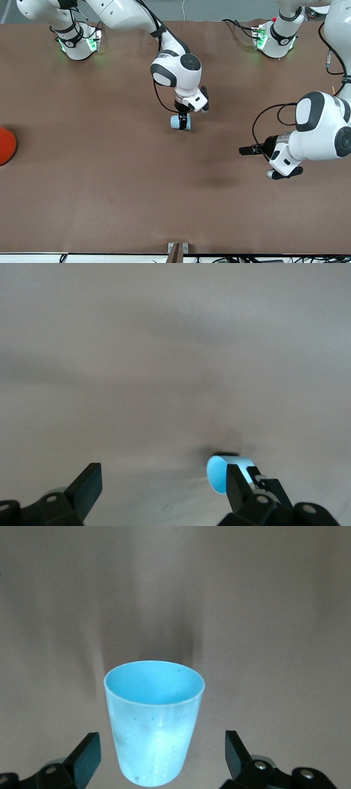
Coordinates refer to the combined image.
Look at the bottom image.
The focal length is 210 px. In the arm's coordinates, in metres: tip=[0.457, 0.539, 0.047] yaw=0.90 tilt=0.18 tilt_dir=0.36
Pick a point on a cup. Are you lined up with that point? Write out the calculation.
Cup: at (153, 712)
Where the gripper would land: (162, 735)
Error right in the picture ≈ -0.008 m
Error up in the picture ≈ 0.034 m
Picture right, in the arm's axes = (cos(yaw), sin(yaw)) = (cos(0.90), sin(0.90)) = (0.622, 0.783)
Picture up, in the arm's axes = (-sin(yaw), cos(yaw)) = (-0.783, 0.622)
Move = error right · picture right + error up · picture up = -0.008 · (0.622, 0.783) + 0.034 · (-0.783, 0.622) = (-0.032, 0.015) m
New position = tip + move = (0.457, 0.539) + (-0.032, 0.015) = (0.425, 0.554) m
Length of the move = √((-0.032)² + 0.015²) = 0.035 m
Lined up (within 0.02 m)? 0.035 ≥ 0.02, so no
